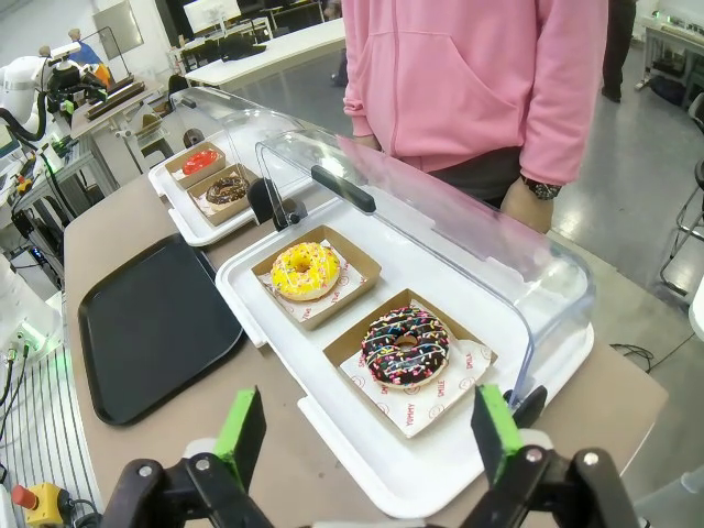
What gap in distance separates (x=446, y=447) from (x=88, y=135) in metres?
2.269

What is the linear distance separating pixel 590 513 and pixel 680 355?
1.581m

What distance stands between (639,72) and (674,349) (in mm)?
3486

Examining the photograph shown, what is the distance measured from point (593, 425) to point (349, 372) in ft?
0.892

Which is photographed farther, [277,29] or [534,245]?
[277,29]

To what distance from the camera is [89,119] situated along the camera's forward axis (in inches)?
70.01

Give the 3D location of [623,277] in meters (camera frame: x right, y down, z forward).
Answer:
(1.149, 0.023, 1.418)

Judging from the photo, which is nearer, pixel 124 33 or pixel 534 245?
pixel 534 245

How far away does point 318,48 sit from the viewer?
167.8cm

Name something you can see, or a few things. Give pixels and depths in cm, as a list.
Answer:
- table (182,430): 42.2 cm

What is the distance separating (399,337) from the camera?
1.349 ft

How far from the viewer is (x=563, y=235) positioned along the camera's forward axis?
5.427 feet

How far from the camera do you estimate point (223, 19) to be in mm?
3405

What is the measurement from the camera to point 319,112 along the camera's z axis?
2.964 meters

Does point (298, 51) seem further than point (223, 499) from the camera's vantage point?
Yes

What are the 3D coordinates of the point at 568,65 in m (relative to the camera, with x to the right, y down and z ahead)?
(0.275, -0.264, 0.407)

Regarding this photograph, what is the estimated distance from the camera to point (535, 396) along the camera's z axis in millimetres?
314

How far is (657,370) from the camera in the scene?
1.096 metres
